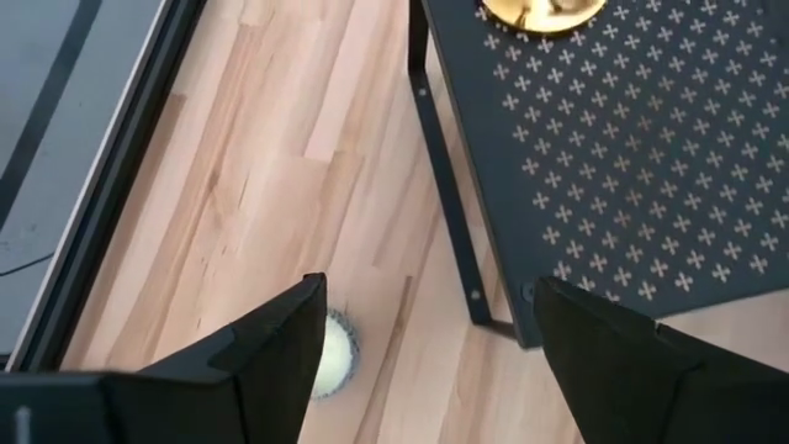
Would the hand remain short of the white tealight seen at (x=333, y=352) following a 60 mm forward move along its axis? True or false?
true

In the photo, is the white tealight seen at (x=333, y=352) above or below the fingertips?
below

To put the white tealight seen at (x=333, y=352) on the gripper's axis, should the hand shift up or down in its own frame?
down

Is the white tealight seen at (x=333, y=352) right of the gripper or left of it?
left

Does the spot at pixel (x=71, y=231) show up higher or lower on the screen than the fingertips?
higher

